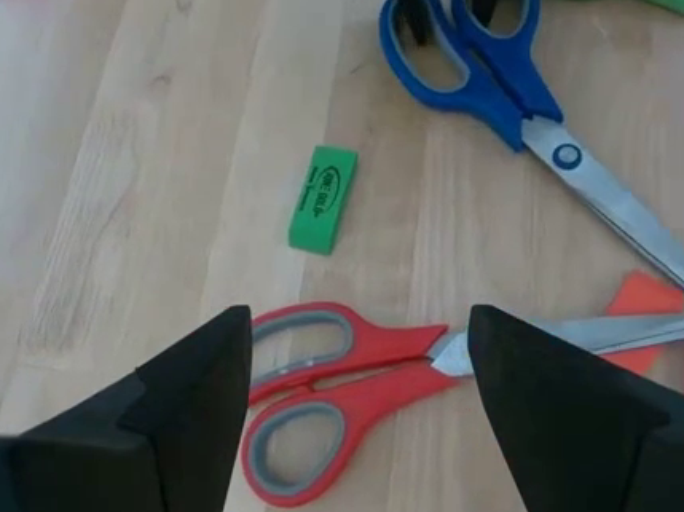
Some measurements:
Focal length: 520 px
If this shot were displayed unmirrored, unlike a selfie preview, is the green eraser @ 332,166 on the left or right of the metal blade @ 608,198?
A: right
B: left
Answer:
B
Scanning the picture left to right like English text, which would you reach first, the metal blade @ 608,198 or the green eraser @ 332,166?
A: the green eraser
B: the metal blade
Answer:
A
